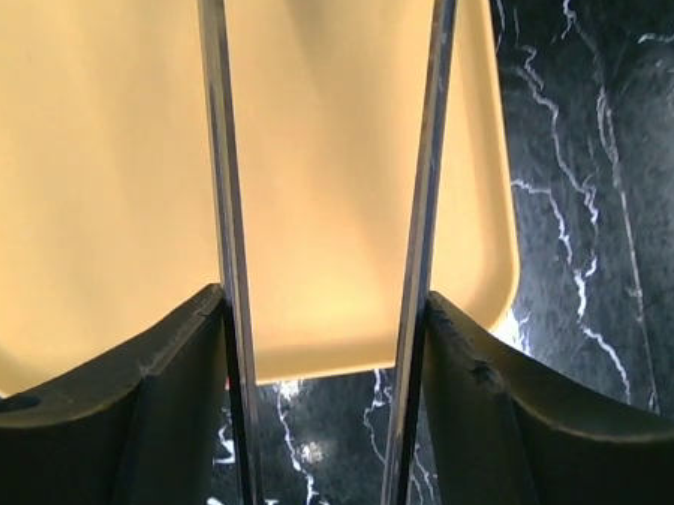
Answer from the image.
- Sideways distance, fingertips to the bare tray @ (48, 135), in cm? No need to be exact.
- 11 centimetres left
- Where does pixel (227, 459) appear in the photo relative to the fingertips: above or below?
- Below
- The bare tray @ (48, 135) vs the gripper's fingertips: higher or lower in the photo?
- Higher
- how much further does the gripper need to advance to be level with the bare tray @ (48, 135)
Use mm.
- Around 89 millimetres
